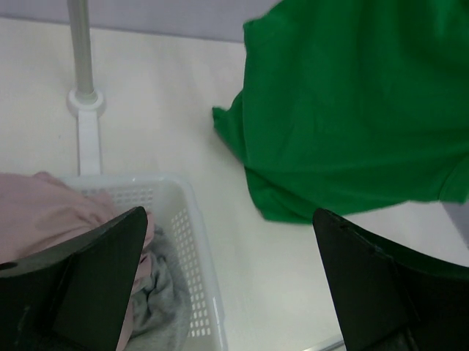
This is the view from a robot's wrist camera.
<question>Is the pink garment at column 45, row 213 leftwards compared to the claw? Return a boolean.</question>
<answer>true</answer>
<question>How far do I need to slide sideways to line up with the white basket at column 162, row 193 in cm?</question>
<answer>10.3 cm left</answer>
<question>Measured only along the gripper's pointing direction, how far away from the fingertips is the white basket in cm?</question>
<answer>16.4 cm</answer>
<question>Still short of the pink garment after the jaws advance 3 cm straight ahead? Return a boolean.</question>
<answer>true</answer>
